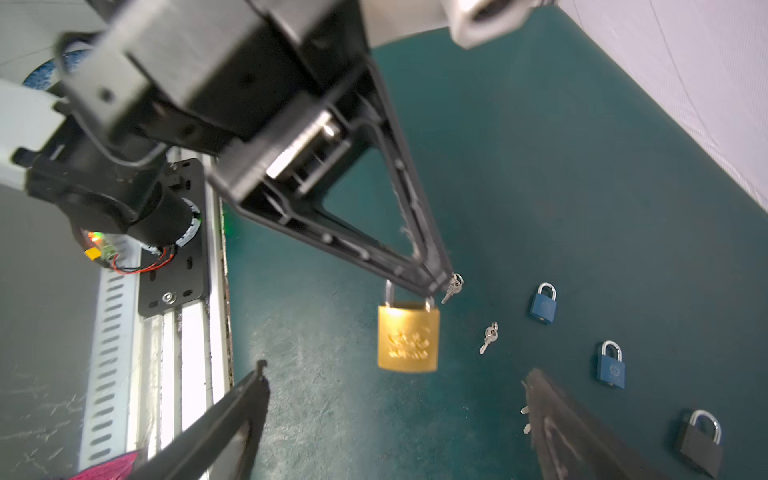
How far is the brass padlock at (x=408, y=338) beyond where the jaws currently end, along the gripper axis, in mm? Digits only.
17
